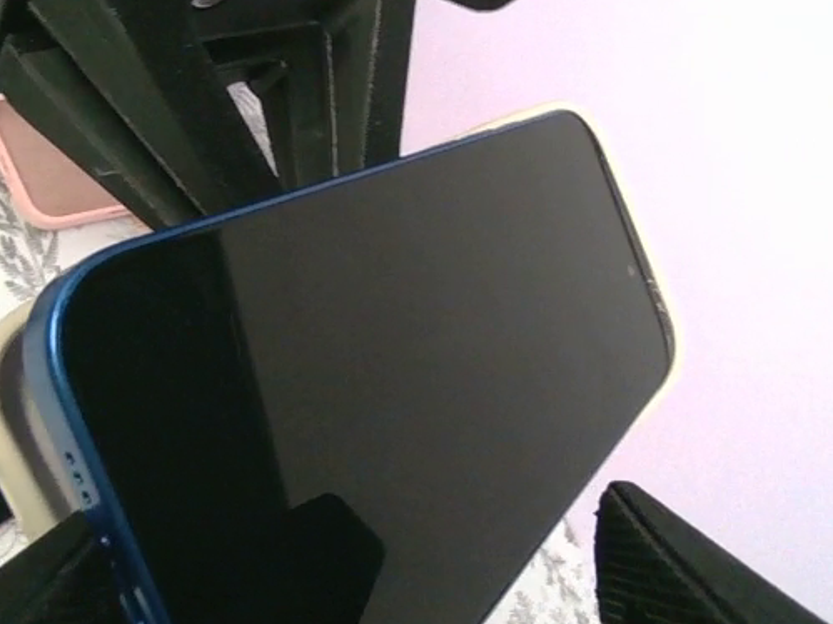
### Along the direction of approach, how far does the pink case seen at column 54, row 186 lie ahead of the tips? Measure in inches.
11.2 inches

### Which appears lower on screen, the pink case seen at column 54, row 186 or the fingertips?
the fingertips

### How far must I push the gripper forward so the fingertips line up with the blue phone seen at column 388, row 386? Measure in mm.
15 millimetres

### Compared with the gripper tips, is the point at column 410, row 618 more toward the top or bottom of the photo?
bottom

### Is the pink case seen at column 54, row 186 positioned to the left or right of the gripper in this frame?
left

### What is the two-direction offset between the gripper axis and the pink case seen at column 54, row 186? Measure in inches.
left 6.8 inches, down 1.9 inches

